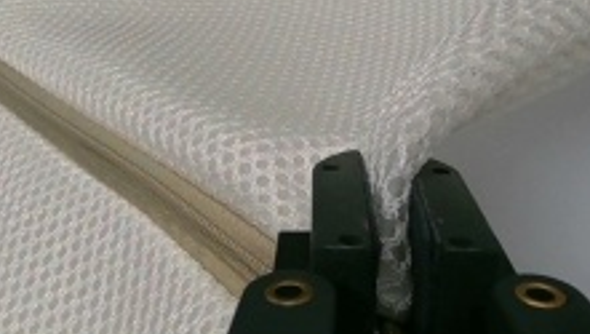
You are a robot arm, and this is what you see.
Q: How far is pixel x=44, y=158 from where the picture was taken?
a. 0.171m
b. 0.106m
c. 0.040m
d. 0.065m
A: a.
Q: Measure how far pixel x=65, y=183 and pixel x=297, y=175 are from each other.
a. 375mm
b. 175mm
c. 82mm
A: c.
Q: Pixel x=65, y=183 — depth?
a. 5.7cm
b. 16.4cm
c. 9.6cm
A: b.
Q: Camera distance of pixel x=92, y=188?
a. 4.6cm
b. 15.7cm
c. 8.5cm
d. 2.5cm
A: b.
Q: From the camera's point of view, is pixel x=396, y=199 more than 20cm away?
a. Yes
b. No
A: b.
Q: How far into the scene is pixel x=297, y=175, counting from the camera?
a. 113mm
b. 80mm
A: a.
